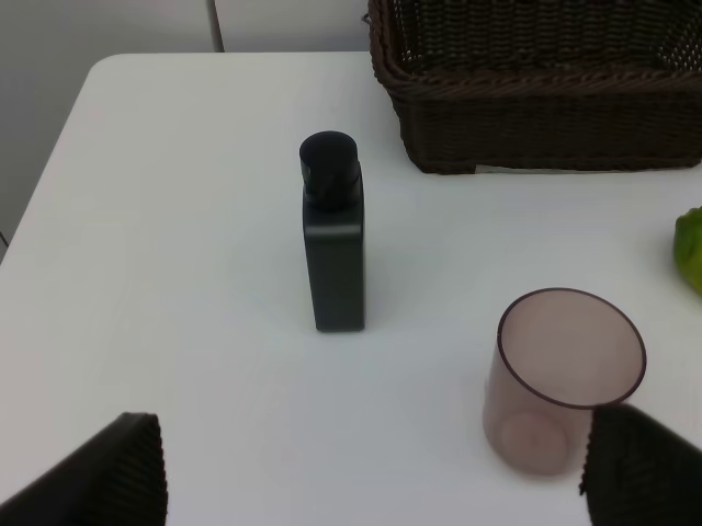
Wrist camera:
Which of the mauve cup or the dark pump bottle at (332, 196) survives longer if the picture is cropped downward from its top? the mauve cup
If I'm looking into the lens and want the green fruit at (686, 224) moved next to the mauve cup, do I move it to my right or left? right
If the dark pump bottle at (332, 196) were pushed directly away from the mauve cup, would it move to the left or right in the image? left
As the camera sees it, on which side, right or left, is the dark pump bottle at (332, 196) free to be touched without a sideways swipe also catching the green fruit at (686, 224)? left
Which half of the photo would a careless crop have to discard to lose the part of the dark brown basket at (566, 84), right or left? right
